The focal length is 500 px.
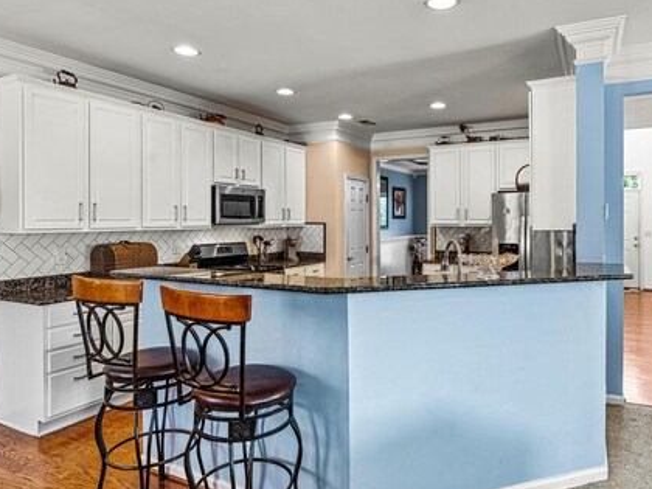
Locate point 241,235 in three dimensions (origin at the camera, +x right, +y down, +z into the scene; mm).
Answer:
(-916, -110, 5673)

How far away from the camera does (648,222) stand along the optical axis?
8.04 m

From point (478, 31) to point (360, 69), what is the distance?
1.11m

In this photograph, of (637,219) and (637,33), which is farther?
(637,219)

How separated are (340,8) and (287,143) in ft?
10.1

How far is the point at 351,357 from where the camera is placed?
6.85 ft

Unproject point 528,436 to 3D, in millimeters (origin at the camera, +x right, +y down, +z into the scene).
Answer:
(956, 904, 2313)

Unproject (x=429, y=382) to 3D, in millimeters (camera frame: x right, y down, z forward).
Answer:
(458, 605, 2195)

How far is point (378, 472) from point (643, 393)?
2.60 m

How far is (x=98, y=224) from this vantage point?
3.85 meters

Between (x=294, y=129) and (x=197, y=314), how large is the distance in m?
4.67

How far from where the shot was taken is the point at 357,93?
4665mm

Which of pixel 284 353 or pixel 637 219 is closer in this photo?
pixel 284 353

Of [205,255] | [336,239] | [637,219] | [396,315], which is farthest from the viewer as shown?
[637,219]

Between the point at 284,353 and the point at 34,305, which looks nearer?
the point at 284,353

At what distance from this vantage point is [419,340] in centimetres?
217

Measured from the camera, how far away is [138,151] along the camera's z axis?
4117 millimetres

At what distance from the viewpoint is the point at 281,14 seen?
9.51 feet

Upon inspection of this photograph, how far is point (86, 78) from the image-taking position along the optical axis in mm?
4006

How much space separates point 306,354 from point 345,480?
54 cm

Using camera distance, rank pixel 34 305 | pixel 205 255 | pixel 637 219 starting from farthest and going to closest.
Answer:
pixel 637 219, pixel 205 255, pixel 34 305

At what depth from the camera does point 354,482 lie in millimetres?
2124

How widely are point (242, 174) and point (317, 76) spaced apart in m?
1.43
